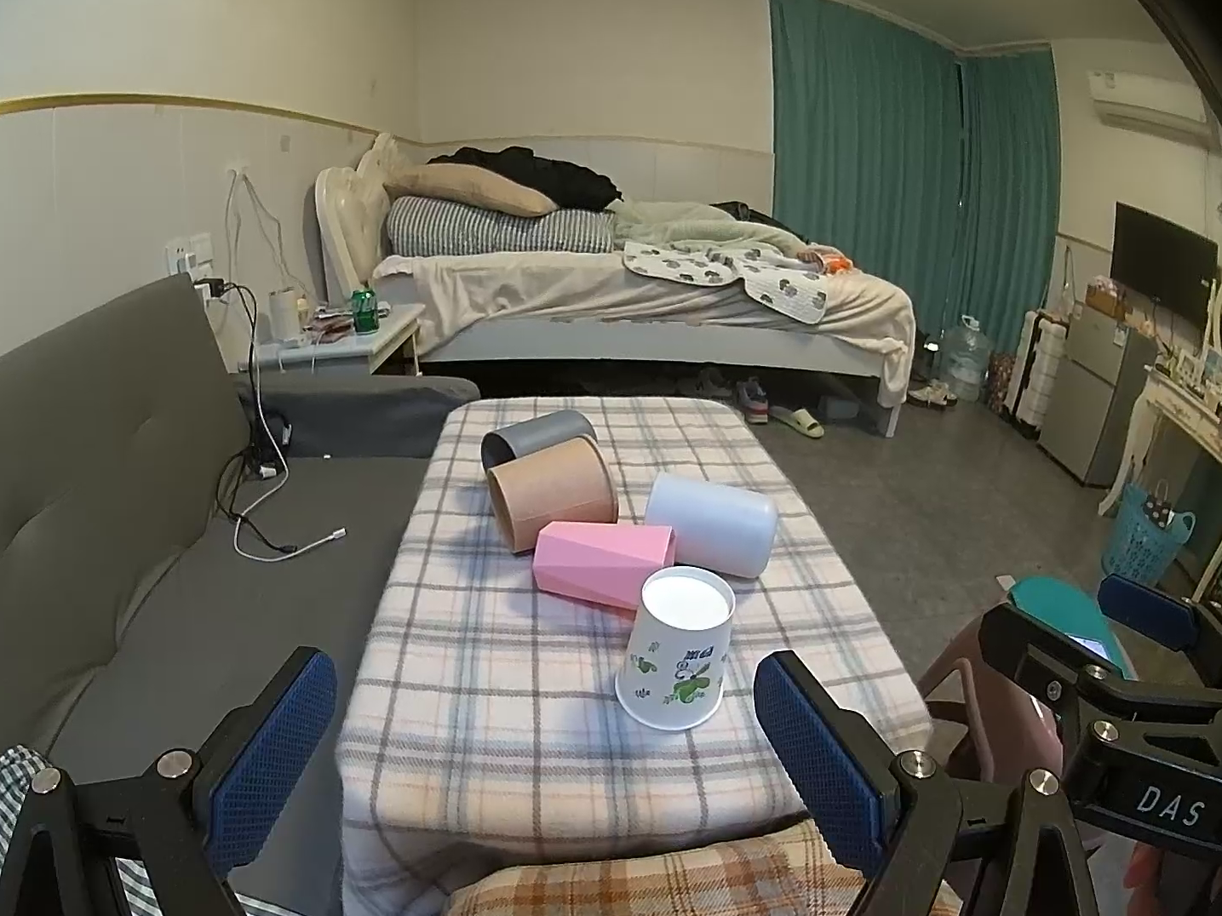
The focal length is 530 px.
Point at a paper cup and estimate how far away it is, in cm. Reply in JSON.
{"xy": [669, 682], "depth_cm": 27.9}
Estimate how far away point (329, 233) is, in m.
1.434
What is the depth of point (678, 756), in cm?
27.9
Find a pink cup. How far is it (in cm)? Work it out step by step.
Position in the image: (603, 563)
Edge pixels: (601, 604), (605, 524)
Size in the image = √((605 - 601)² + (604 - 524)²) = 80 px
True size ≈ 5.7 cm
Distance = focal length × true size / size in the image = 530 × 5.7 / 80 = 37.8 cm
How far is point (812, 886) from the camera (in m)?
0.176
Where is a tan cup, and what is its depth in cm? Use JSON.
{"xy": [560, 482], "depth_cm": 41.4}
